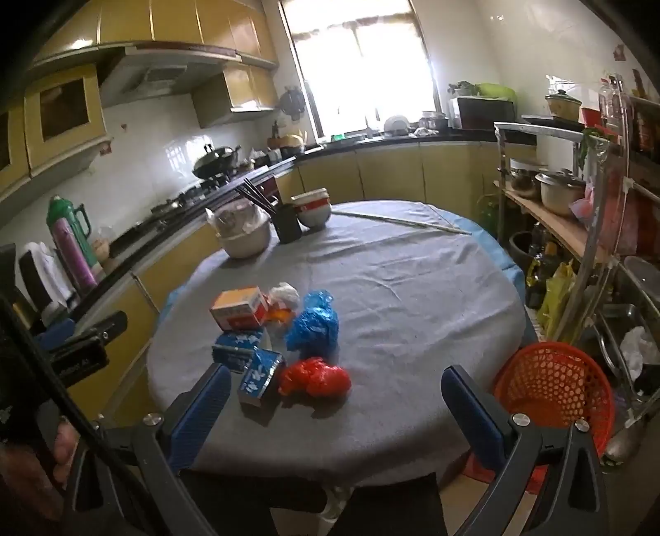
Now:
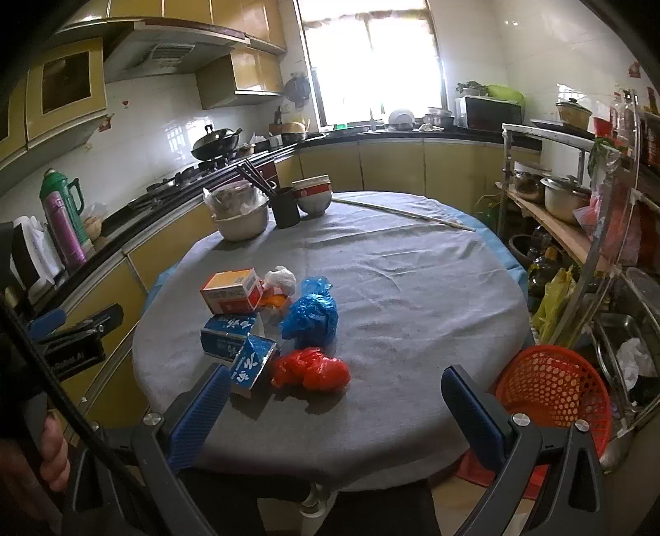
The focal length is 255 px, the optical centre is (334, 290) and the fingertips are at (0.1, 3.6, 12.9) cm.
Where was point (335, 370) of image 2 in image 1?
[336, 377]
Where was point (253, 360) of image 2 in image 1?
[260, 372]
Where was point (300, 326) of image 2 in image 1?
[303, 338]
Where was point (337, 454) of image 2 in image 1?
[341, 455]
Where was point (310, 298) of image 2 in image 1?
[311, 312]
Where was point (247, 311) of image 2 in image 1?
[254, 327]
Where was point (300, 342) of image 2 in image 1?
[304, 352]
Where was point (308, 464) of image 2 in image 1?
[315, 466]
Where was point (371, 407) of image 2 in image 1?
[372, 410]
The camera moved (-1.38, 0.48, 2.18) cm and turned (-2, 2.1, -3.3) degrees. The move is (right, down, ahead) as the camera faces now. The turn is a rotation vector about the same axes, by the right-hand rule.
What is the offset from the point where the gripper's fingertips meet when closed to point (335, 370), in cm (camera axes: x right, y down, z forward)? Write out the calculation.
Same point in image 1: (336, 377)
Lens distortion: small
Without the rotation = (336, 377) rotated by (2, -2.1, 3.3) degrees = (322, 367)
Shift in x = 322 − 335 = -13 px
Pixels from centre = 322 − 334 = -12 px
Depth = (focal length × move right − pixels from centre × move ahead) / shift = (255 × (-1.38) − (-12) × 2.18) / (-13) = (-351.9 − (-26.16)) / (-13) = -325.74 / (-13) = 25.1 cm
Right of the camera ≈ 0.1 cm
Down from the camera ≈ 8.1 cm
From the fingertips = (right, down, depth) − fingertips = (0.1, 8.1, 25.1) − (0.1, 3.6, 12.9) = (0.0, 4.5, 12.2) cm
If I closed now, would that point be between the fingertips? no
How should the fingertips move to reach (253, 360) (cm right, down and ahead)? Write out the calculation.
Same point in image 1: (260, 372)
Lens distortion: small
Without the rotation = (260, 372) rotated by (2, -2.1, 3.3) degrees = (246, 359)
Shift in x = 246 − 253 = -7 px, too small to triangulate
Depth by eye ≈ 27.1 cm
Right of the camera ≈ -9.2 cm
Down from the camera ≈ 7.9 cm
From the fingertips = (right, down, depth) − fingertips = (-9.2, 7.9, 27.1) − (0.1, 3.6, 12.9) = (-9.3, 4.3, 14.2) cm
If I closed now, would that point be between the fingertips? no
